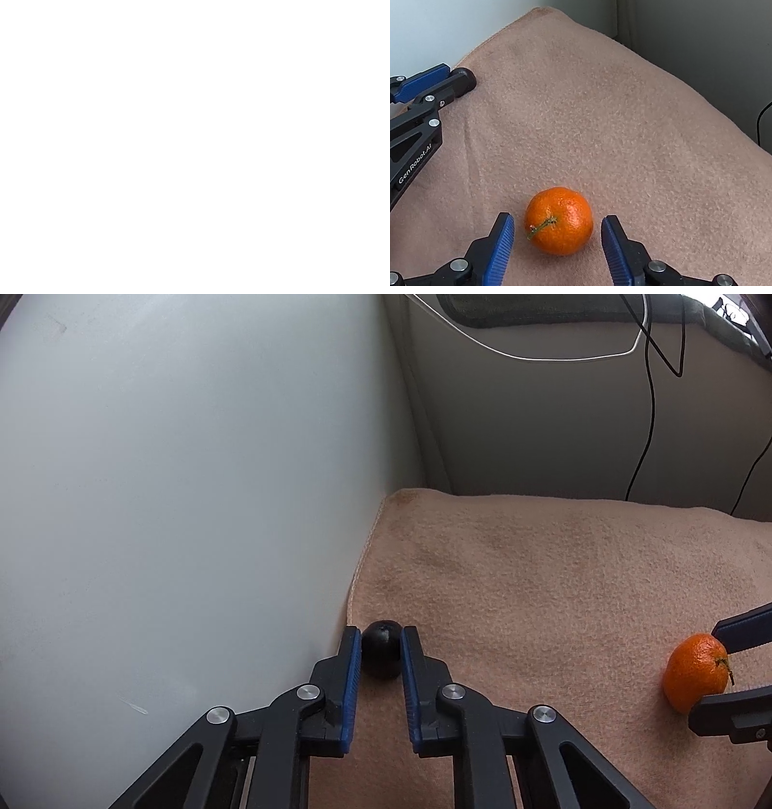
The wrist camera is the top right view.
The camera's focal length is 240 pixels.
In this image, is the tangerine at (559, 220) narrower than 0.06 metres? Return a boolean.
True
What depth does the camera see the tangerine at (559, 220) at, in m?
0.112 metres
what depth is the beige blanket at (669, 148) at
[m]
0.141 metres
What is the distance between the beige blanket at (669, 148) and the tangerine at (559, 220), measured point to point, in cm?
8.5 centimetres
